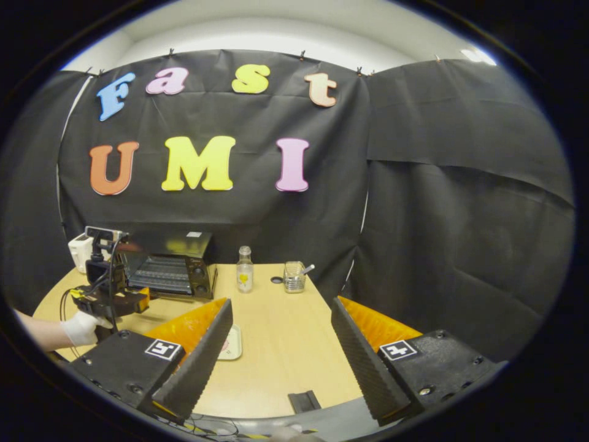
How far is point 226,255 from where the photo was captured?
0.95 meters

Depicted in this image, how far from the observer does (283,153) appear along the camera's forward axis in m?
0.92

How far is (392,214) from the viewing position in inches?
33.94

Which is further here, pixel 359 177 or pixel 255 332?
pixel 359 177

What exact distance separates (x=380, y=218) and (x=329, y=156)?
458 millimetres

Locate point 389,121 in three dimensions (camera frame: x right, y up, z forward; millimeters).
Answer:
(513, 595, 830)

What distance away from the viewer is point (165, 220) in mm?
816

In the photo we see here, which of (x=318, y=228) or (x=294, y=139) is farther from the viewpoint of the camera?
(x=318, y=228)

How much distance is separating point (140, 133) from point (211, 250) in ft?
2.64

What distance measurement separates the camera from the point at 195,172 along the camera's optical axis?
83.2 cm

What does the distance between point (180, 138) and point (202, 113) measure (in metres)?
0.19

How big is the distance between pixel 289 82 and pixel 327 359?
140.8 cm

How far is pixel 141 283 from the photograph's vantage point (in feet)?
1.67

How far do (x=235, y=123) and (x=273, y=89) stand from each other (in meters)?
0.33

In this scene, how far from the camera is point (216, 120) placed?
816 millimetres

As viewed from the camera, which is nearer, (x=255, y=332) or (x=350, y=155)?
(x=255, y=332)

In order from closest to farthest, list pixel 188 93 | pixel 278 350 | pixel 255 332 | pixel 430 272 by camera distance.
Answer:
pixel 278 350 → pixel 255 332 → pixel 430 272 → pixel 188 93

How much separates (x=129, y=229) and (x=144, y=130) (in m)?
0.60

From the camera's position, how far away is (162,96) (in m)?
0.67

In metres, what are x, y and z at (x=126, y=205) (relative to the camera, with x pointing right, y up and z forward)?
(-0.845, 0.100, 0.723)

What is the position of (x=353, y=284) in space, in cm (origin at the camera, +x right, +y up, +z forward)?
(36.8, -43.6, 111.0)

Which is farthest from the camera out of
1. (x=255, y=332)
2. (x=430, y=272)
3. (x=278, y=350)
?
(x=430, y=272)

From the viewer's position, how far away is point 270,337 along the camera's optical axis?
45.0cm
